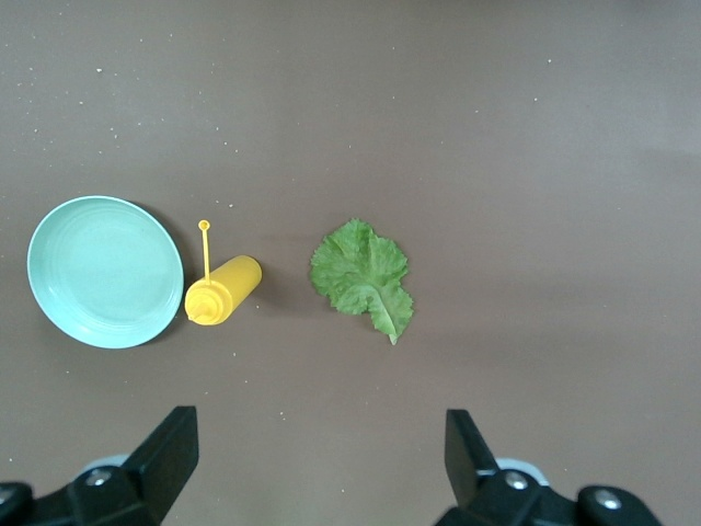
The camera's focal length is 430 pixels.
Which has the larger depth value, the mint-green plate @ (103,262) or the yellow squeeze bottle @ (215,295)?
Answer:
the mint-green plate
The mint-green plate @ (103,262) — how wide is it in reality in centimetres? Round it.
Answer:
20 cm
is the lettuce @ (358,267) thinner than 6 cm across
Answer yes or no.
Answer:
no
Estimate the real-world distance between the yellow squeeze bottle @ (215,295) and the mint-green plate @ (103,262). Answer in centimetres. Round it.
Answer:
24 cm
